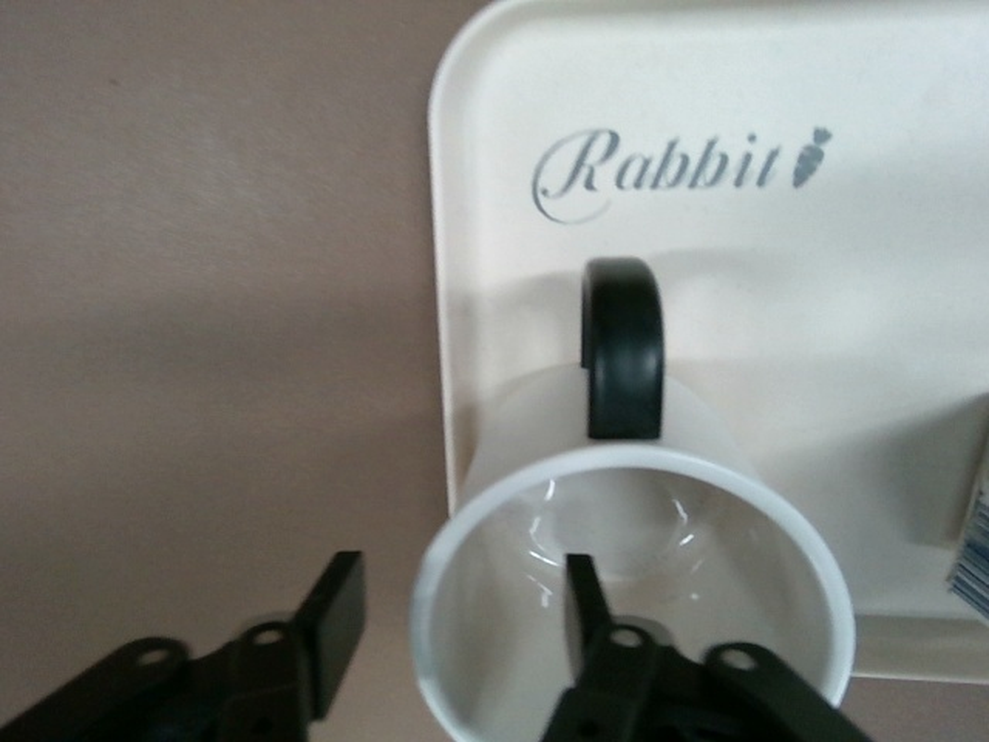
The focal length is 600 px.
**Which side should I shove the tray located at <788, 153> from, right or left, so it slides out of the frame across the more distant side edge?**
Right

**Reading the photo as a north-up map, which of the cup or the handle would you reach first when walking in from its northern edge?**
The handle

